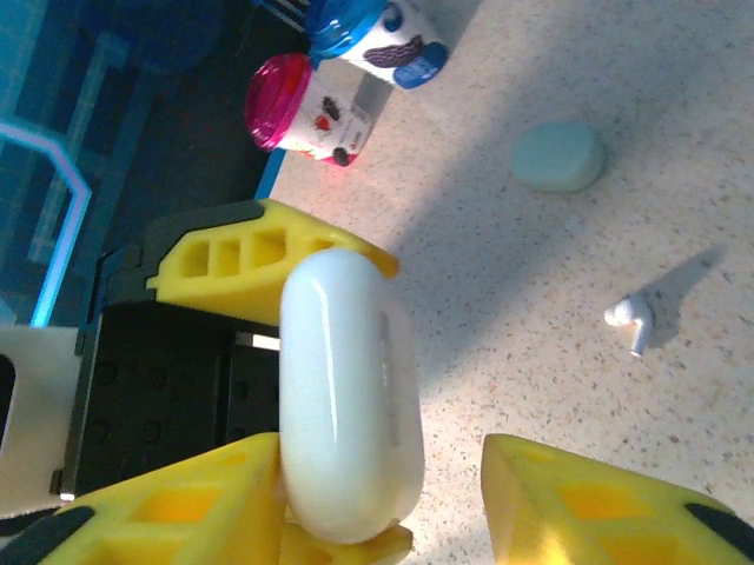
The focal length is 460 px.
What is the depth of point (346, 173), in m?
0.52
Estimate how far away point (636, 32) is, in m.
0.29
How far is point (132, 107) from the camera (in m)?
0.59
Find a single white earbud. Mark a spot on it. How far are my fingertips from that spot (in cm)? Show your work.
Where the fingertips would meet: at (385, 458), depth ≈ 9.3 cm
Single white earbud: at (630, 319), depth ≈ 24.5 cm
Ahead = object depth - fingertip depth = 24.5 - 9.3 = 15.2 cm
Right of the fingertips ≈ 13.4 cm
Down from the fingertips ≈ -1.7 cm
Total distance = √(ahead² + right² + down²) = √(15.2² + 13.4² + (-1.7)²) = 20.3 cm
